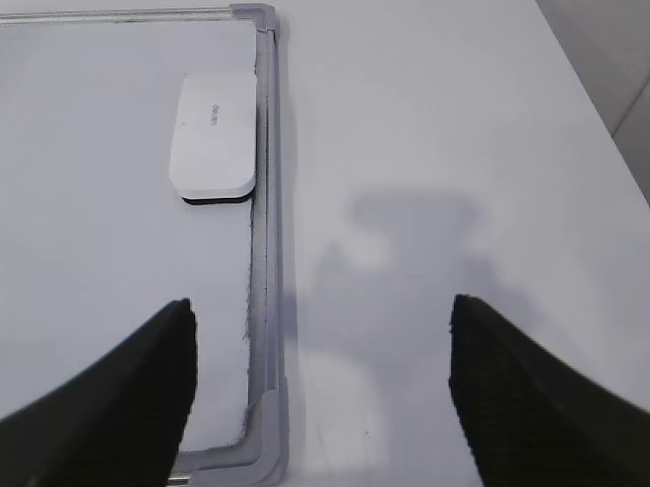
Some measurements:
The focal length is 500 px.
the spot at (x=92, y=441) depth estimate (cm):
7.0
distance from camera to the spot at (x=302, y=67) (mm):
481
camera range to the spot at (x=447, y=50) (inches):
19.7
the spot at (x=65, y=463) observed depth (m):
0.062
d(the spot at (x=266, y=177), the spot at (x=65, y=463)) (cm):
33.3
